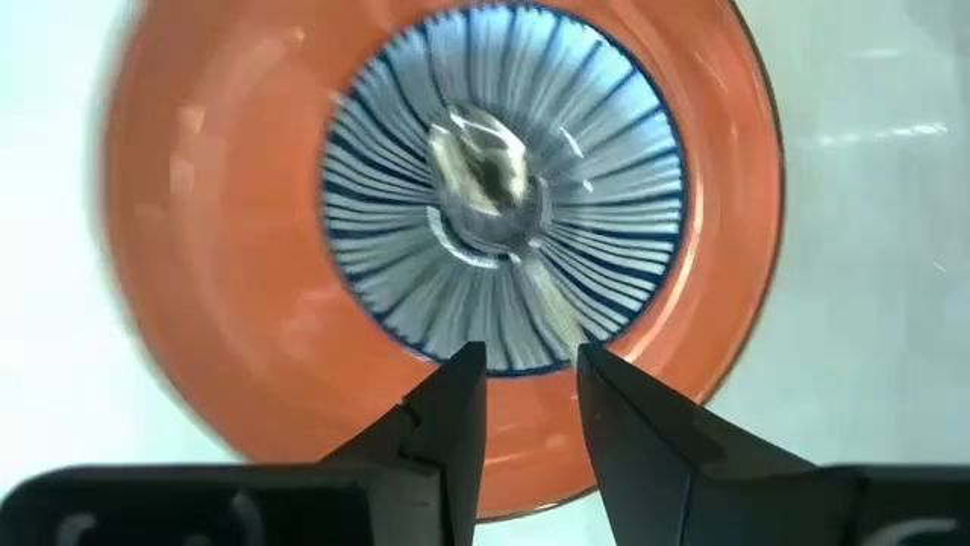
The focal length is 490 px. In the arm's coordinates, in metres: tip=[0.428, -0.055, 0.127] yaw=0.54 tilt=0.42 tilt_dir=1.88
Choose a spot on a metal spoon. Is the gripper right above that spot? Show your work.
Metal spoon: pixel (479, 169)
Where the gripper would land: (503, 344)
Error right in the picture ≈ -0.006 m
Error up in the picture ≈ 0.070 m
Picture right, in the arm's axes = (cos(yaw), sin(yaw)) = (cos(0.54), sin(0.54)) = (0.858, 0.514)
Picture up, in the arm's axes = (-sin(yaw), cos(yaw)) = (-0.514, 0.858)
Move = error right · picture right + error up · picture up = -0.006 · (0.858, 0.514) + 0.070 · (-0.514, 0.858) = (-0.041, 0.057) m
Target = tip + move = (0.428, -0.055) + (-0.041, 0.057) = (0.387, 0.002) m
Length of the move = √((-0.041)² + 0.057²) = 0.070 m
Lined up (within 0.02 m)? 0.070 ≥ 0.02, so no
